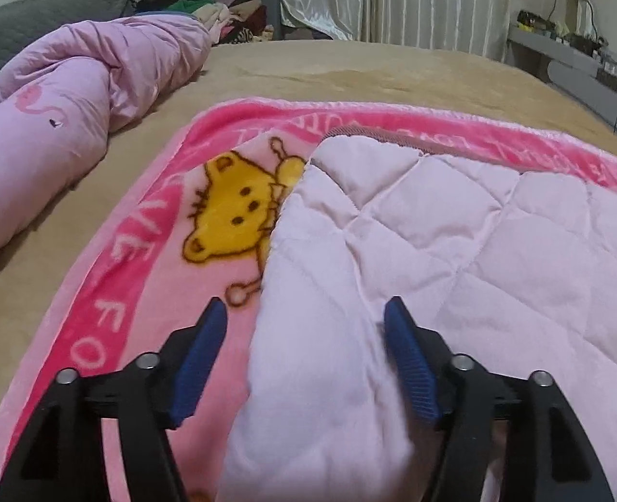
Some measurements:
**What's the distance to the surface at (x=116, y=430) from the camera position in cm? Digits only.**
15.6

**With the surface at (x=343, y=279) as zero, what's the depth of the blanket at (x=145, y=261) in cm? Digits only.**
13.2

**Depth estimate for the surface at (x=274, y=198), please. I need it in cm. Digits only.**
31.4

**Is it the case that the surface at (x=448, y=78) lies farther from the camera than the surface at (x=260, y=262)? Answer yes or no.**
yes

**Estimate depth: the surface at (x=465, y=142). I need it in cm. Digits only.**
39.2

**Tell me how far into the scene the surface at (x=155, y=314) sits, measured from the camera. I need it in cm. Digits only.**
22.7

